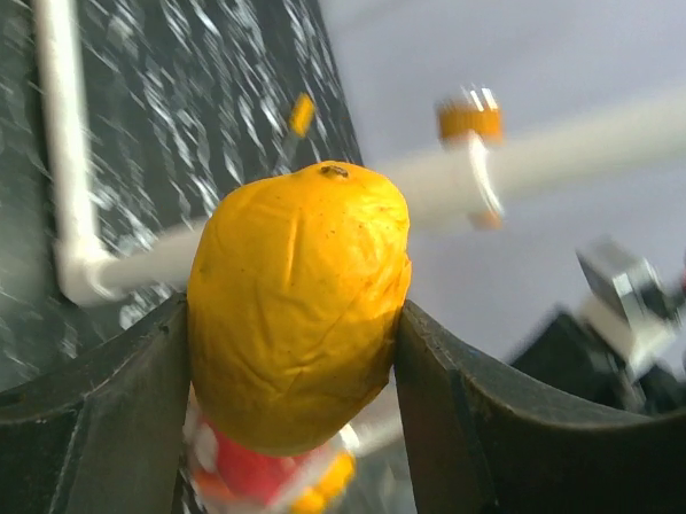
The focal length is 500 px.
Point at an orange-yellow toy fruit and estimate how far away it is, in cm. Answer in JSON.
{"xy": [299, 250], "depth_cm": 11.5}
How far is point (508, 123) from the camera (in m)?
0.782
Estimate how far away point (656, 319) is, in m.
0.301
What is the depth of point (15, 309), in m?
0.356
